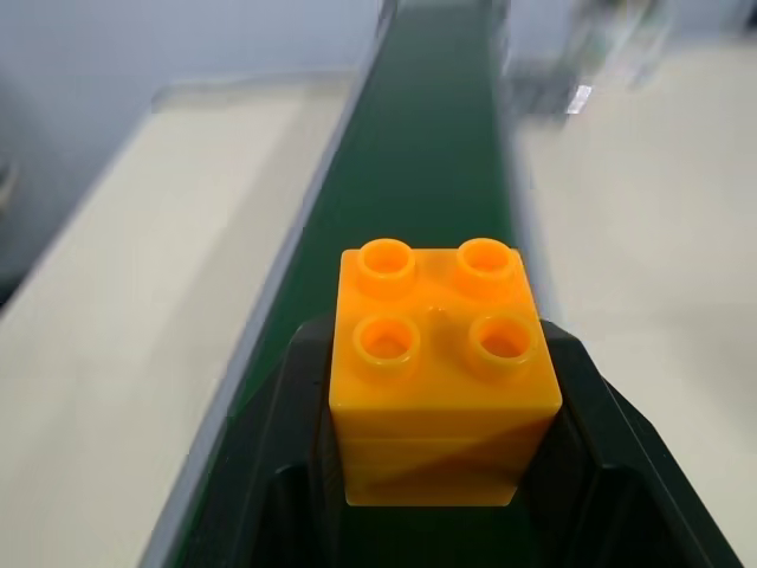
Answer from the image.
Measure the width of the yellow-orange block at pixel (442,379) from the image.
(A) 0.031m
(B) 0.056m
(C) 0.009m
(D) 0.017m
A
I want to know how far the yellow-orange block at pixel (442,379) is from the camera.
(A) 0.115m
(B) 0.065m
B
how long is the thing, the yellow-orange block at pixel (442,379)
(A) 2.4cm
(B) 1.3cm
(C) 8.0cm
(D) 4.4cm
D
